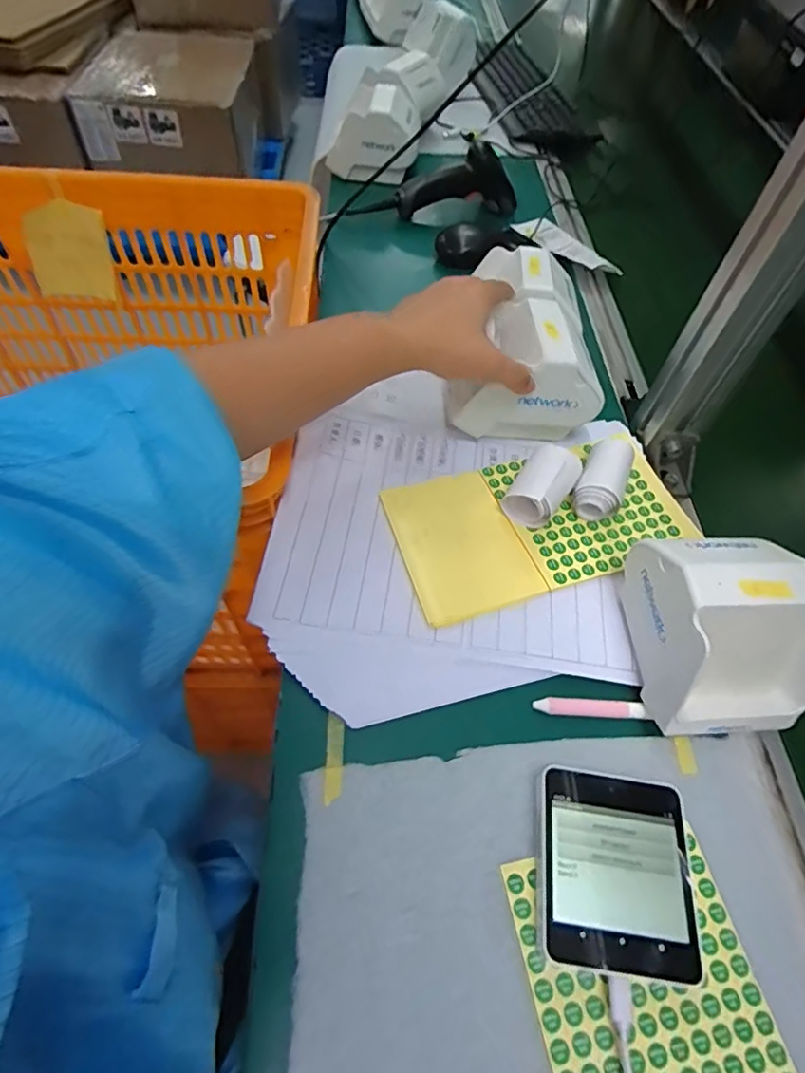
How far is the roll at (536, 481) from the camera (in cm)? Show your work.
Edges: (566, 448), (517, 524)
Actual size ≈ 7.2 cm
Size in pixels = √((566 - 517)² + (524 - 448)²) = 90 px
Focal length ≈ 550 px
Distance from the camera = focal length × actual size / size in pixels = 550 × 7.2 / 90 = 44.0 cm
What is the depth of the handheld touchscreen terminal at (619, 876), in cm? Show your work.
Edges: (619, 777), (620, 976)
Actual size ≈ 11.2 cm
Size in pixels = √((620 - 619)² + (976 - 777)²) = 199 px
Distance from the camera = focal length × actual size / size in pixels = 550 × 11.2 / 199 = 31.0 cm
